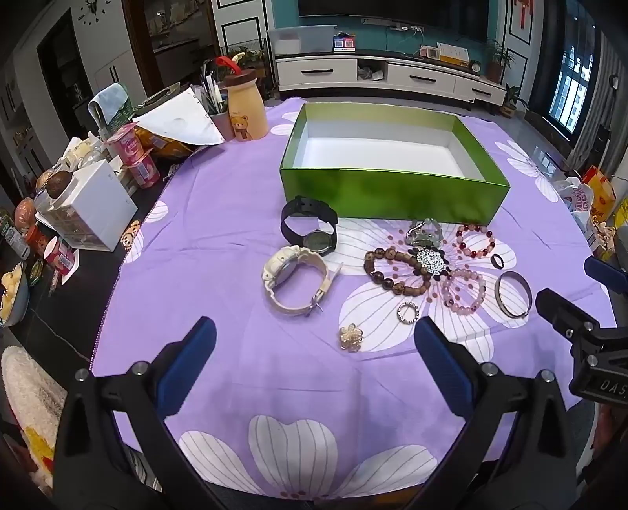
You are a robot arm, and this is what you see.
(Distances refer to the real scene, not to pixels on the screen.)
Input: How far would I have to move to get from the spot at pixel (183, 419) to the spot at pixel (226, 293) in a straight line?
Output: 5.6 inches
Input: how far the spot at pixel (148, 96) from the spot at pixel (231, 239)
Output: 105.4 inches
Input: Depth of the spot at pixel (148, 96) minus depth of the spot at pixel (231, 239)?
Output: 55.4 inches
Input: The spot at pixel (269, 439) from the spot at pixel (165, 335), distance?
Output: 6.0 inches
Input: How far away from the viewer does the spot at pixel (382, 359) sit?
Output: 7.6 inches
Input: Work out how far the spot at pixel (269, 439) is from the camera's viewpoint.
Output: 6.1 inches
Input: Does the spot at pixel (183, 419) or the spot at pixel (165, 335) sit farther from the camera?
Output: The spot at pixel (165, 335)
